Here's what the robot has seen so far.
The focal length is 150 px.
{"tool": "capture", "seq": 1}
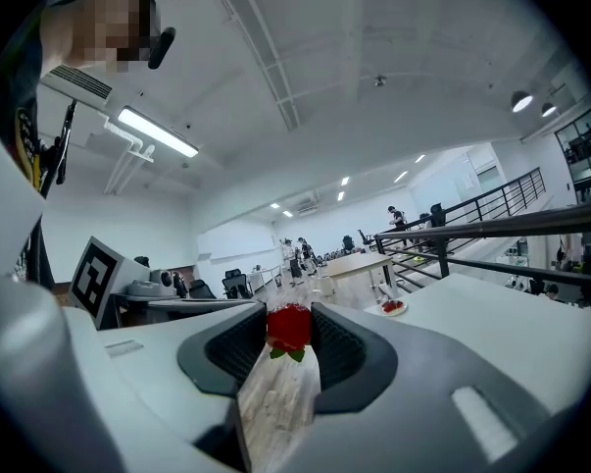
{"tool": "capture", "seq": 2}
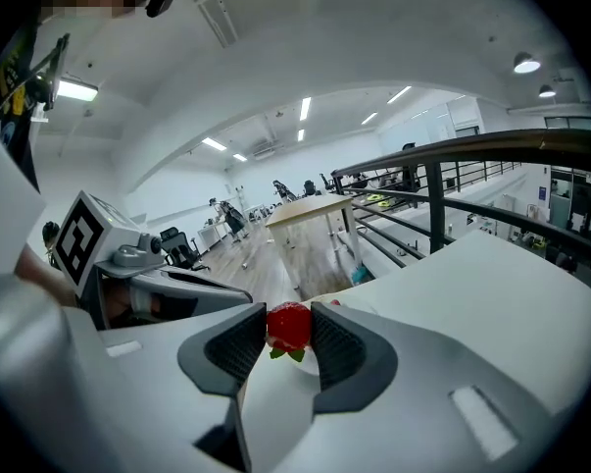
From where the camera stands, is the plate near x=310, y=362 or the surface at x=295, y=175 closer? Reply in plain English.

The nearer one is the plate near x=310, y=362.

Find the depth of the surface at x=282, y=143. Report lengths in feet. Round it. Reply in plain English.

Maybe 17 feet.

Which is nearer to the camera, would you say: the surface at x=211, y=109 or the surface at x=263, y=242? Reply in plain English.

That's the surface at x=211, y=109.

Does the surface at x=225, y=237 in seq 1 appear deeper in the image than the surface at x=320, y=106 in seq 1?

yes

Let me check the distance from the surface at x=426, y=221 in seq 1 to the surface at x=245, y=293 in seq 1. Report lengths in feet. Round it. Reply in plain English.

approx 14 feet

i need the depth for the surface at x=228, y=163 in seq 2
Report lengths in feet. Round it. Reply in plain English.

It's roughly 18 feet from the lens.

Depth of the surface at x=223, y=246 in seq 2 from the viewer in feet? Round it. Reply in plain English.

Roughly 15 feet.

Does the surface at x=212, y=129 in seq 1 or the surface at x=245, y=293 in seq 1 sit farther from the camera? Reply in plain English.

The surface at x=245, y=293 in seq 1 is further.

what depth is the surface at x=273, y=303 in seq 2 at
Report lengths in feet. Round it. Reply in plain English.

Somewhere near 5 feet.

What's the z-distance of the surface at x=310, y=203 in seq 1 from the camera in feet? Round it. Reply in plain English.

Its depth is about 19 feet.

